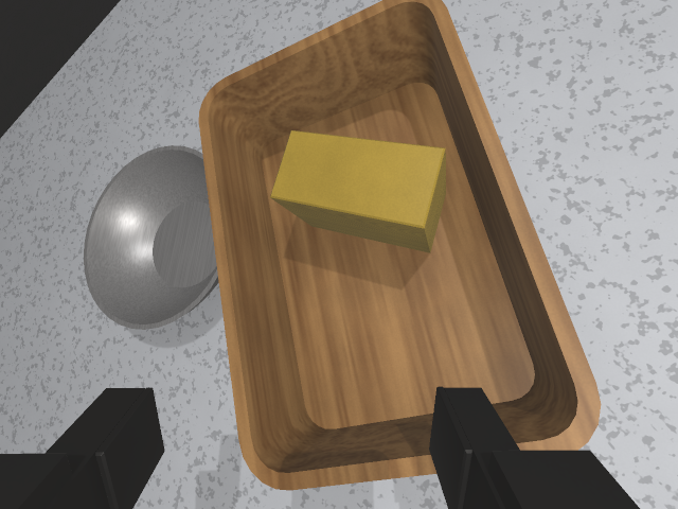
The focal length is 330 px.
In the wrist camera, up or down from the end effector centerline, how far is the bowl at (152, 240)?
up by 1.1 cm
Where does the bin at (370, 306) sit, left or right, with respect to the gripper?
right
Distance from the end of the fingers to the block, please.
9.6 cm
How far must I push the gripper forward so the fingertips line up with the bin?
9.4 cm
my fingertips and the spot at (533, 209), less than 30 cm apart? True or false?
true
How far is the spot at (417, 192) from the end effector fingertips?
9.7 cm
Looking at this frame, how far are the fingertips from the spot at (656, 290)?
17.5 cm
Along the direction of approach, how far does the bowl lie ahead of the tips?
16.6 cm
